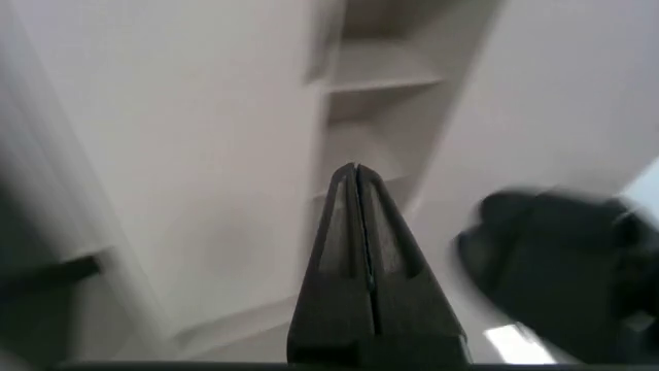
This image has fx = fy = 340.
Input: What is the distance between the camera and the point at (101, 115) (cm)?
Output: The depth is 25.6 cm.
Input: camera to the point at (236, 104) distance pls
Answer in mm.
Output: The camera is 299 mm from the point at (236, 104).
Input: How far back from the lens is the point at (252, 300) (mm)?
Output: It's 503 mm away.
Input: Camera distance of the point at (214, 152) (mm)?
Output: The depth is 320 mm.
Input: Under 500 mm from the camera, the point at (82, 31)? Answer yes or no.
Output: yes
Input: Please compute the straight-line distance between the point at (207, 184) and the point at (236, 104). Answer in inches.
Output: About 3.7 in, straight-line.
